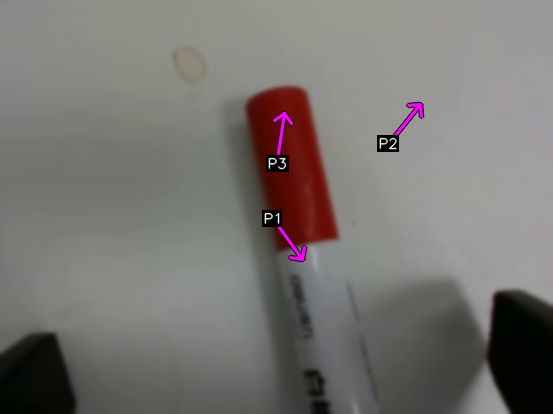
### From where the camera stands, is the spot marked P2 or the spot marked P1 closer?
the spot marked P1

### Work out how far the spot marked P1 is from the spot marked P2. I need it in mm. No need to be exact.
roughly 56 mm

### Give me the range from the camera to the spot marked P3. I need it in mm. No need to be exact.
roughly 121 mm

